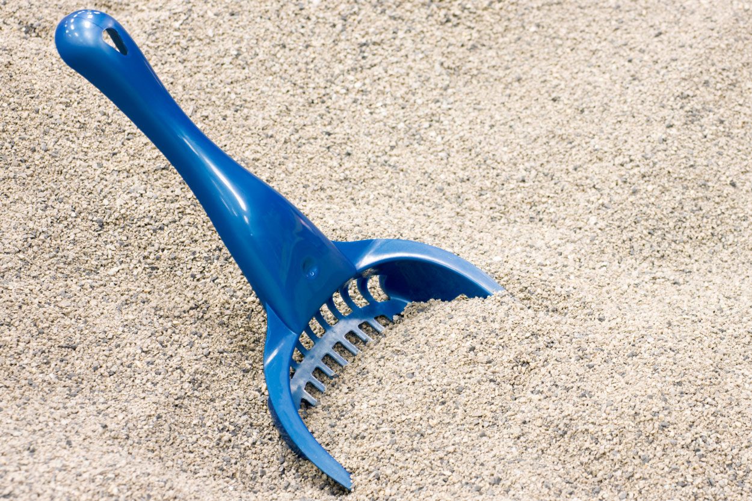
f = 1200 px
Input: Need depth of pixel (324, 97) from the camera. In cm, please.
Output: About 68 cm.
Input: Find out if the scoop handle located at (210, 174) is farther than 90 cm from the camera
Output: No
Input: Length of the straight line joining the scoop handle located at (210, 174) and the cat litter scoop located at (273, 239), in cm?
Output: I'd say 4 cm.
